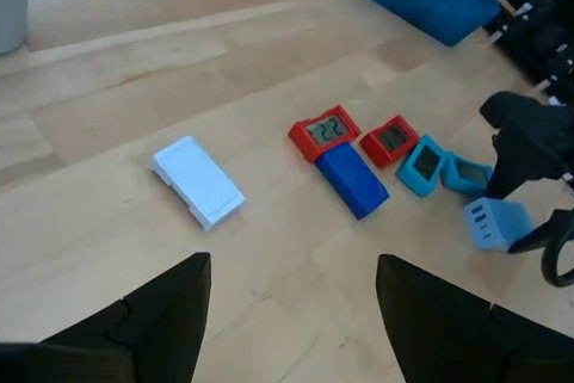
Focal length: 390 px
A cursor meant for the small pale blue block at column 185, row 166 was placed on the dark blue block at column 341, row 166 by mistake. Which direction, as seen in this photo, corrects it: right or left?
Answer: left
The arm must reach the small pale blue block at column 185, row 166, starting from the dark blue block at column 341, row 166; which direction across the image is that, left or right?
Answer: left
